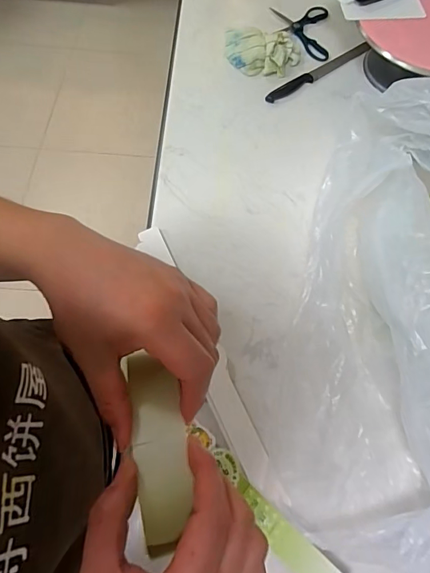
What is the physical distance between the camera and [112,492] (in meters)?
0.277

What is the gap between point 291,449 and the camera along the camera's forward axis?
58.1 centimetres

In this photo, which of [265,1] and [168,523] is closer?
[168,523]

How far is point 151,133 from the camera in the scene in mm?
1790

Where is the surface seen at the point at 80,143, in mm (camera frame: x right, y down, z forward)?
(-595, -667, 1780)

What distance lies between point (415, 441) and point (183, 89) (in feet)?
2.358

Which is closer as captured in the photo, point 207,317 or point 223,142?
point 207,317

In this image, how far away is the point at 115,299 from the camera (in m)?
0.268

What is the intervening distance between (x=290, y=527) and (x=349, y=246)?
0.396m

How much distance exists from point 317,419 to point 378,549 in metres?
0.157

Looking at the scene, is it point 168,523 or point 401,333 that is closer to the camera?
point 168,523

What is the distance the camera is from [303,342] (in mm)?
562

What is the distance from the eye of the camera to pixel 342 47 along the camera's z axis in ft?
2.763

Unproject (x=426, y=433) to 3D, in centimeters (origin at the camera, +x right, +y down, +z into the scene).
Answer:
(27.7, 17.6, 57.0)

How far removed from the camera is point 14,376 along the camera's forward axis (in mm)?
339

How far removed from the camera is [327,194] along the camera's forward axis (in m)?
0.596

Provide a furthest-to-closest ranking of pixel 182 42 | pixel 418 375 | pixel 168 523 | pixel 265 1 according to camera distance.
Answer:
pixel 265 1 > pixel 182 42 > pixel 418 375 > pixel 168 523

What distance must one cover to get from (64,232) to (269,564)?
0.484 meters

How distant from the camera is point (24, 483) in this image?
0.344 meters

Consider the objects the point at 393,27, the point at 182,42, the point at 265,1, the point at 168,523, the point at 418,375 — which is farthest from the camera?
the point at 265,1

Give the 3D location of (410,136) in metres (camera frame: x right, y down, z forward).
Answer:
(0.312, -0.244, 0.603)

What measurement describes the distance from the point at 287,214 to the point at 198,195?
16.5 cm

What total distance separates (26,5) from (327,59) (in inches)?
80.33
